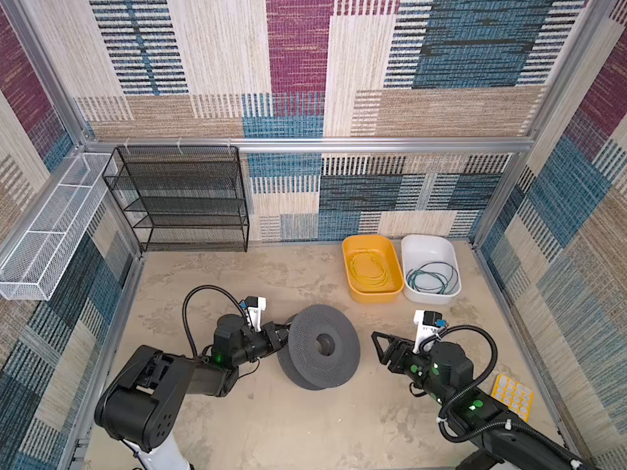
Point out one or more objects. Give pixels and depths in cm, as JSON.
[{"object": "green cable", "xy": [432, 277], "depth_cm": 113.1}, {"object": "yellow plastic bin", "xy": [372, 269], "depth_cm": 115.0}, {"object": "white plastic bin", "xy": [431, 264], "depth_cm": 114.1}]
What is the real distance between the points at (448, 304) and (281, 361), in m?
0.55
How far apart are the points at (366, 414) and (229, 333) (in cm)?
40.3
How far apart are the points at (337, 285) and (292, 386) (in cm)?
39.0
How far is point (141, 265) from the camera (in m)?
1.21
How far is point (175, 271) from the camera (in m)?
1.16
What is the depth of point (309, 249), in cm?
122.2
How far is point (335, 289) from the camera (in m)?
1.11
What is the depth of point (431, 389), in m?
0.67
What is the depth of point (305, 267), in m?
1.17
